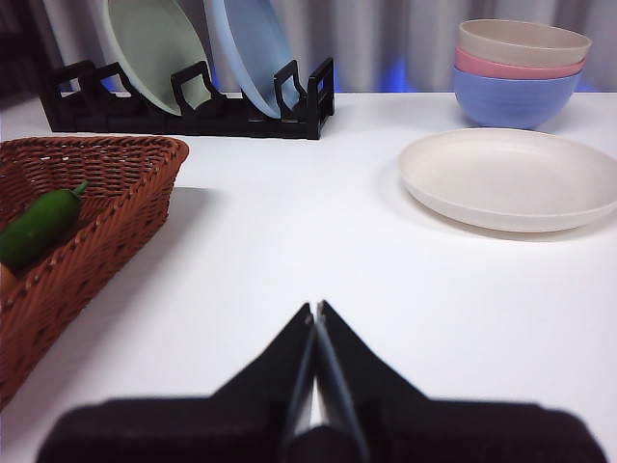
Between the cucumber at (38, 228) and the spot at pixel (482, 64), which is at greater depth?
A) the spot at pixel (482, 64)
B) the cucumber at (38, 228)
A
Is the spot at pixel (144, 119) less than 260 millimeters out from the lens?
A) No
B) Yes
A
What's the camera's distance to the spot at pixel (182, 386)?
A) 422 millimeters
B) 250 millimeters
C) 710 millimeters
B
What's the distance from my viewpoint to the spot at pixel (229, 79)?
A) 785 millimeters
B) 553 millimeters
A
